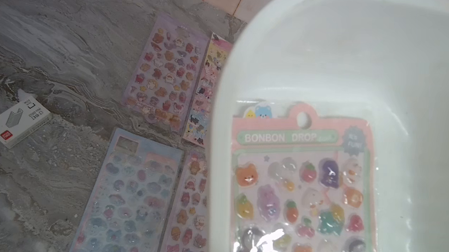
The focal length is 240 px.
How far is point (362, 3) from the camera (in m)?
0.07
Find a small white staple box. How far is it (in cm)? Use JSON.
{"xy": [26, 116], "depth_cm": 27.6}
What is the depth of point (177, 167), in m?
0.33
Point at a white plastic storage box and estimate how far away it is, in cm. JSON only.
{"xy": [426, 64], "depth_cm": 10.0}
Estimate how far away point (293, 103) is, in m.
0.13
